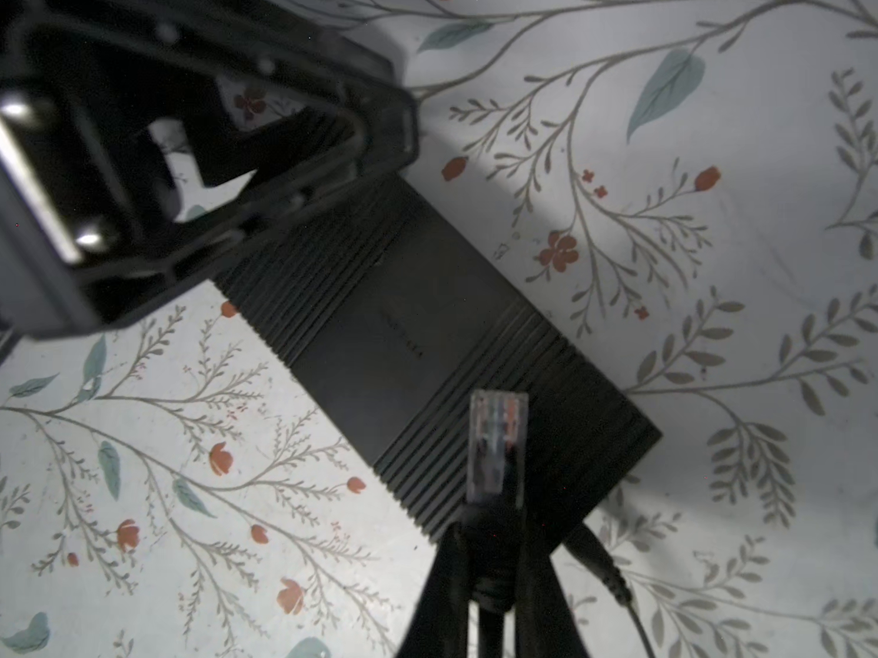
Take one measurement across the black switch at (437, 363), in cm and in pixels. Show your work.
Actual size: about 6.5 cm
Edges: (353, 448), (514, 287)
Apparent size = sqrt((514 - 353)^2 + (448 - 287)^2) = 228 px
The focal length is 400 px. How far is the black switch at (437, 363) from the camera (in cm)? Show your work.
Distance = focal length * actual size / apparent size = 400 * 6.5 / 228 = 11.4 cm
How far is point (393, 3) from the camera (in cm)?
15.1
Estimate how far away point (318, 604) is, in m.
0.14
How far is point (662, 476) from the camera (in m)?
0.12
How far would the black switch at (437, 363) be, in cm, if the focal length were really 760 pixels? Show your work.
Distance = focal length * actual size / apparent size = 760 * 6.5 / 228 = 21.7 cm
